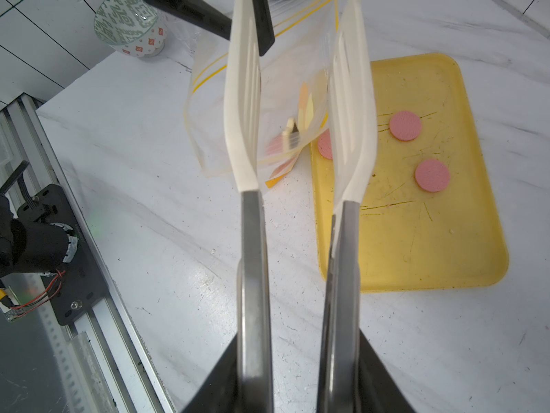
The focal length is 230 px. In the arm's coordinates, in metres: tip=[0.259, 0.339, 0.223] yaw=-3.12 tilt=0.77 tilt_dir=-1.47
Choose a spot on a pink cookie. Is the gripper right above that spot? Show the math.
Pink cookie: at (432, 175)
Spot straight below the gripper: (312, 302)
Gap right in the image ≈ 0.160 m
Gap up in the image ≈ 0.148 m
Image right, in the arm's axes = (cos(yaw), sin(yaw)) = (cos(-3.12), sin(-3.12)) = (-1.000, -0.022)
Image up, in the arm's axes = (-sin(yaw), cos(yaw)) = (0.022, -1.000)
Move = gap right · image right + gap up · image up = 0.160 · (-1.000, -0.022) + 0.148 · (0.022, -1.000) = (-0.157, -0.152) m
Goal = tip + move = (0.259, 0.339) + (-0.157, -0.152) = (0.102, 0.187) m
Length of the move = √((-0.157)² + (-0.152)²) = 0.219 m
Lined up (within 0.02 m)? 0.219 ≥ 0.02, so no
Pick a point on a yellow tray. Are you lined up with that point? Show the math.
Yellow tray: at (430, 238)
Spot straight below the gripper: (312, 302)
Gap right in the image ≈ 0.149 m
Gap up in the image ≈ 0.072 m
Image right, in the arm's axes = (cos(yaw), sin(yaw)) = (cos(-3.12), sin(-3.12)) = (-1.000, -0.022)
Image up, in the arm's axes = (-sin(yaw), cos(yaw)) = (0.022, -1.000)
Move = gap right · image right + gap up · image up = 0.149 · (-1.000, -0.022) + 0.072 · (0.022, -1.000) = (-0.147, -0.075) m
Goal = tip + move = (0.259, 0.339) + (-0.147, -0.075) = (0.112, 0.264) m
Length of the move = √((-0.147)² + (-0.075)²) = 0.165 m
Lined up (within 0.02 m)? 0.165 ≥ 0.02, so no
